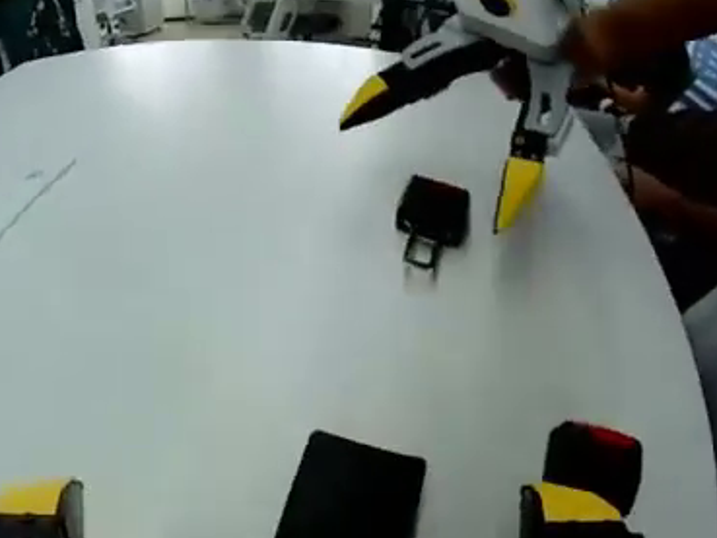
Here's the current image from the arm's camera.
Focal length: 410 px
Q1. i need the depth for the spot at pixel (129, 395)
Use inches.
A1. 7.2 in.

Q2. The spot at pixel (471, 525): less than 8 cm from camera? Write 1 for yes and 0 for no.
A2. 0

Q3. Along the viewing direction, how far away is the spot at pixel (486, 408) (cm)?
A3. 20.4 cm.

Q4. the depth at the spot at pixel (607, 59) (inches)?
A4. 8.9 in.

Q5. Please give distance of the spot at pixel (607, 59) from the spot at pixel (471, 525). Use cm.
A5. 30.0 cm.

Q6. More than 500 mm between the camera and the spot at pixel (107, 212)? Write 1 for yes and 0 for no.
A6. 0

